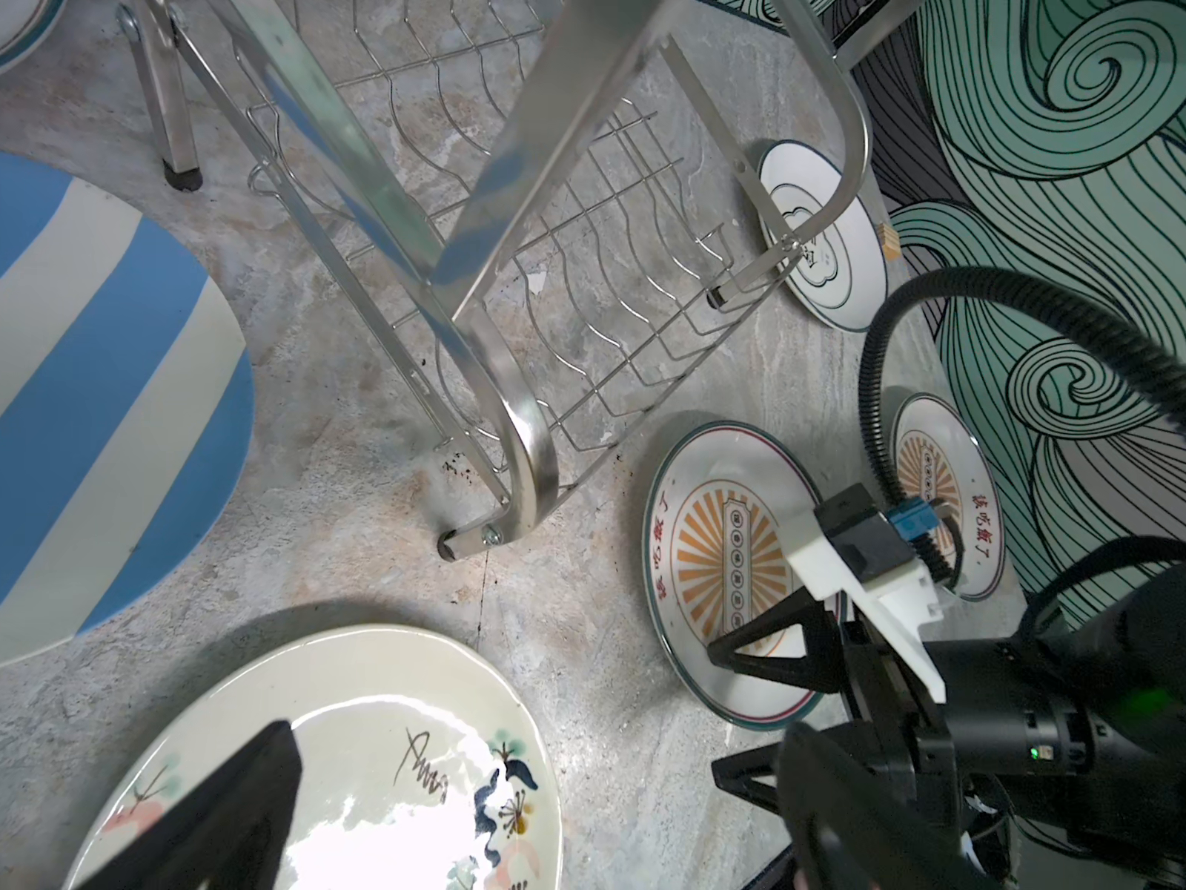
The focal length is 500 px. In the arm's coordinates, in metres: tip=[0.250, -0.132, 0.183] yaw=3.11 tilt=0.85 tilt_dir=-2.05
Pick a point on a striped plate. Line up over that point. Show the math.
Striped plate: pixel (45, 403)
Going straight down, the gripper lands at: (376, 667)
Gap right in the picture: about -0.142 m
Gap up in the picture: about 0.103 m
Picture right, in the arm's axes = (cos(yaw), sin(yaw)) = (cos(3.11), sin(3.11)) = (-1.000, 0.032)
Picture up, in the arm's axes = (-sin(yaw), cos(yaw)) = (-0.032, -1.000)
Move = gap right * picture right + gap up * picture up = -0.142 * (-1.000, 0.032) + 0.103 * (-0.032, -1.000) = (0.139, -0.108) m
Goal = tip + move = (0.250, -0.132) + (0.139, -0.108) = (0.389, -0.240) m
Length of the move = sqrt(0.139^2 + (-0.108)^2) = 0.176 m
Lined up before moving (within 0.02 m)? 0.176 >= 0.02, so no
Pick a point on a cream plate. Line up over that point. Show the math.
Cream plate: pixel (732, 483)
Going straight down, the gripper lands at: (376, 667)
Gap right in the picture: about 0.265 m
Gap up in the picture: about 0.113 m
Picture right, in the arm's axes = (cos(yaw), sin(yaw)) = (cos(3.11), sin(3.11)) = (-1.000, 0.032)
Picture up, in the arm's axes = (-sin(yaw), cos(yaw)) = (-0.032, -1.000)
Move = gap right * picture right + gap up * picture up = 0.265 * (-1.000, 0.032) + 0.113 * (-0.032, -1.000) = (-0.269, -0.105) m
Goal = tip + move = (0.250, -0.132) + (-0.269, -0.105) = (-0.019, -0.237) m
Length of the move = sqrt((-0.269)^2 + (-0.105)^2) = 0.289 m
Lined up before moving (within 0.02 m)? 0.289 >= 0.02, so no
